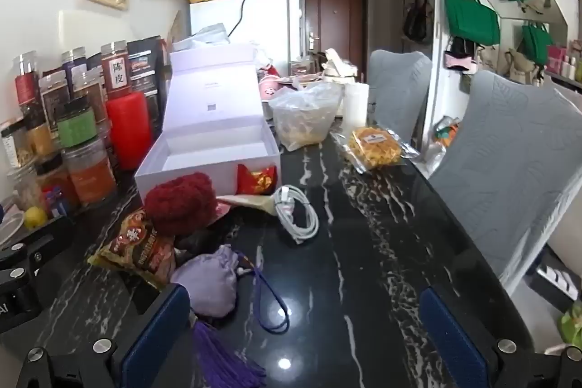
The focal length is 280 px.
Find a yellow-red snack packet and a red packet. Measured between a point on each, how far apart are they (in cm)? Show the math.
Yellow-red snack packet: pixel (138, 250), depth ≈ 21.1 cm
Red packet: pixel (256, 179), depth ≈ 37.2 cm
Difference in the image plane ≈ 10.8 cm
Depth difference = 37.2 − 21.1 = 16.1 cm
Total distance = √(difference in the image plane² + depth difference²) = √(10.8² + 16.1²) = 19.4 cm
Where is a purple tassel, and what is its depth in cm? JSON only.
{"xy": [227, 360], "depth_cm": 18.6}
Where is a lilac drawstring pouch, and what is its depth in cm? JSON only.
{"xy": [211, 283], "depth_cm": 23.1}
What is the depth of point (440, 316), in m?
0.087
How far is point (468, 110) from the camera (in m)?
0.632
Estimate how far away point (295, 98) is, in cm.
53.8
